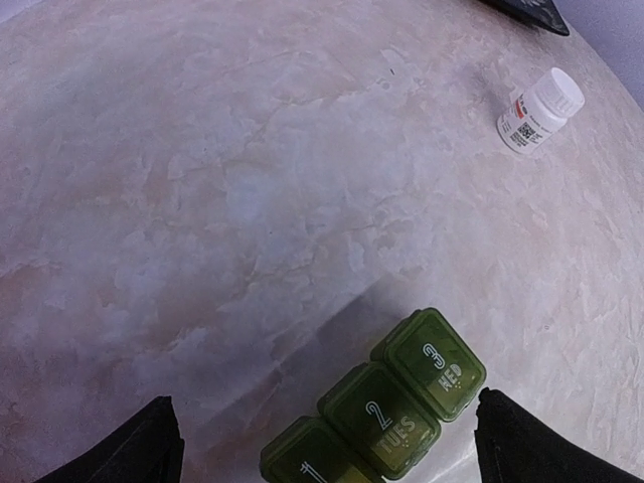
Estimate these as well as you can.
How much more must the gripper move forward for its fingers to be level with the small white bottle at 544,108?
roughly 127 millimeters
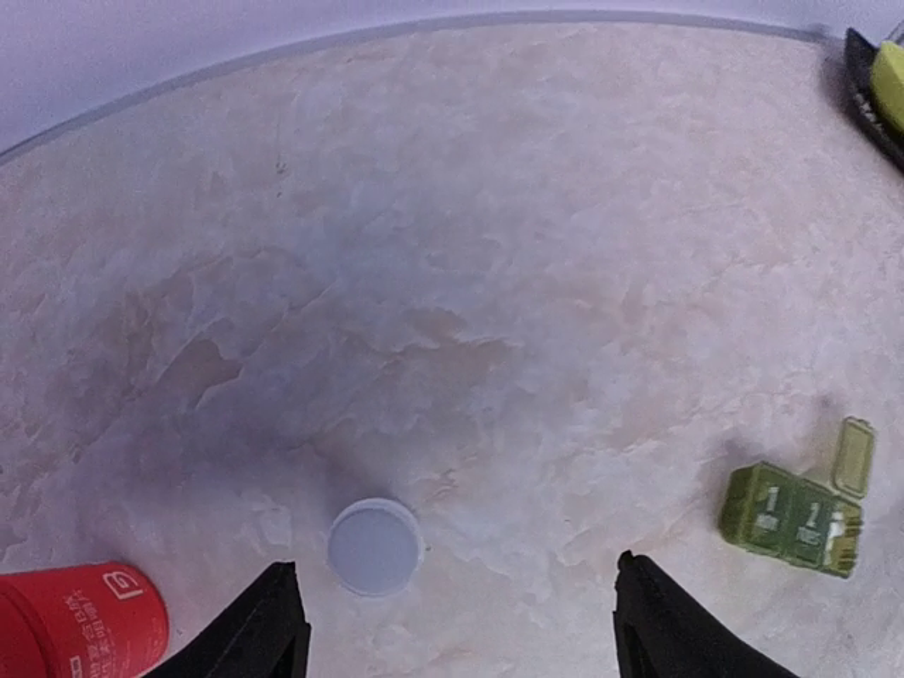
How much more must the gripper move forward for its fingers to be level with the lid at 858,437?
roughly 96 millimeters
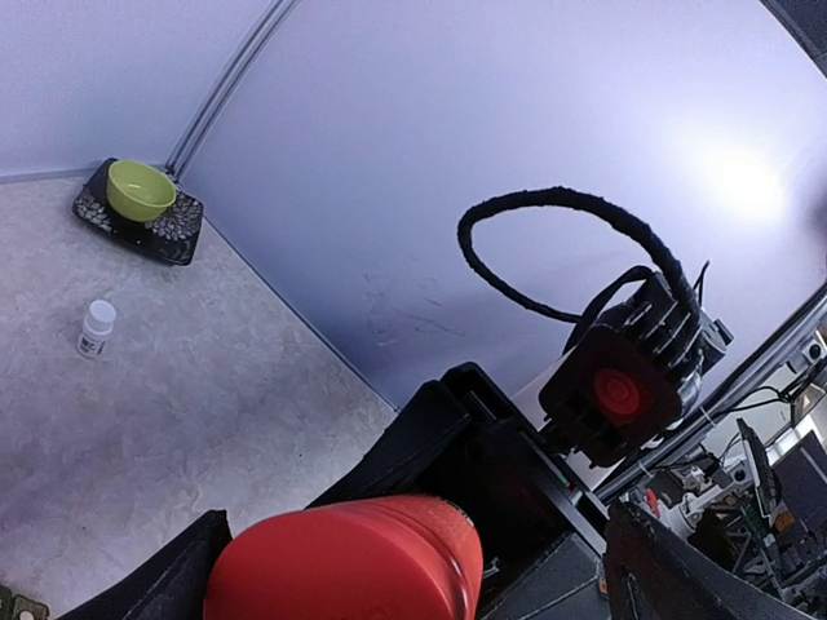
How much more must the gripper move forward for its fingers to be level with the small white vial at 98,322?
roughly 269 millimeters
